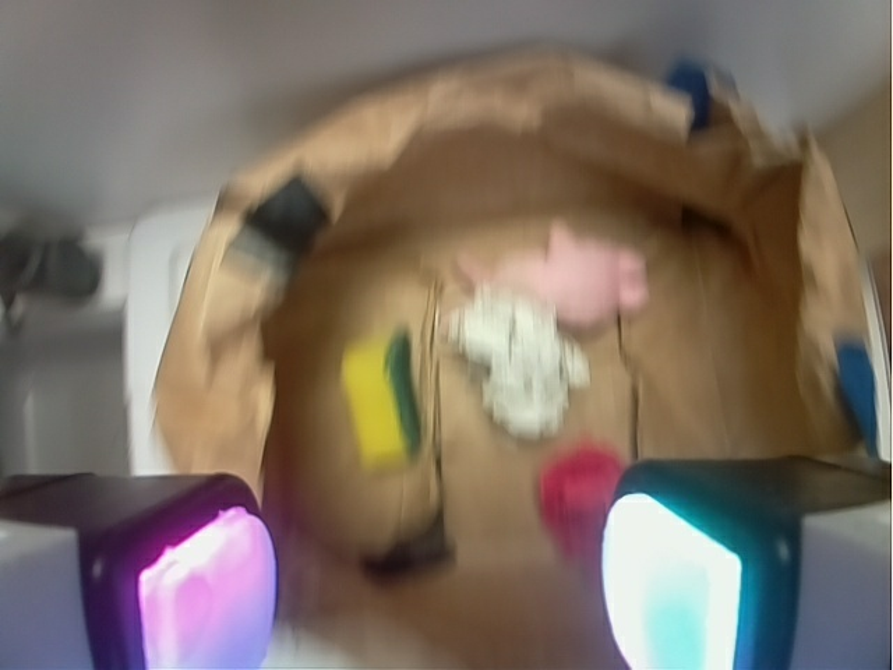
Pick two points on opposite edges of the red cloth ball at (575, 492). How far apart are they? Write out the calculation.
Physical size ~ 5.6 cm
Opposite edges: (561, 549), (590, 440)
Size in pixels = sqrt((590 - 561)**2 + (549 - 440)**2) = 113 px
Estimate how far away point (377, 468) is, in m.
0.235
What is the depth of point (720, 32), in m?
0.173
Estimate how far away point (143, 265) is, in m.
0.262
